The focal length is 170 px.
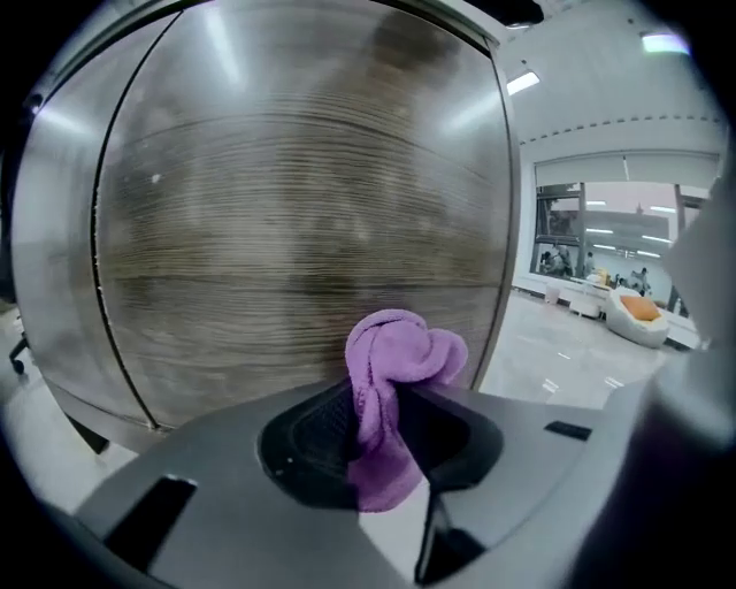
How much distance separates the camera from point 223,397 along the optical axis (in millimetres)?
96

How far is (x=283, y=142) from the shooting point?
0.073 metres

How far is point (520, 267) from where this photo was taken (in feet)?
8.705

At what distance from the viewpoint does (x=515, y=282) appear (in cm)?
272.8

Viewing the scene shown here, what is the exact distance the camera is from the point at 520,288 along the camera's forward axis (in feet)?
8.665

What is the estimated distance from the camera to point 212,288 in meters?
0.080

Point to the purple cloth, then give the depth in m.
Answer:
[400,357], 0.087 m

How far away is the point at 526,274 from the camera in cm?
259.4

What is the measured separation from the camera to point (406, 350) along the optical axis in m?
0.090
